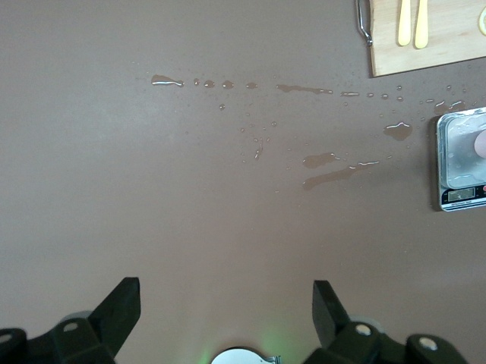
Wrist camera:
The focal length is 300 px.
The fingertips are 46.0 centimetres off the table.
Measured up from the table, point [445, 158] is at 3.4 centimetres.
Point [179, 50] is 0.0 centimetres above the table.
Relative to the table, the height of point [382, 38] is 1.7 centimetres.
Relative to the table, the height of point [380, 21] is 1.7 centimetres.
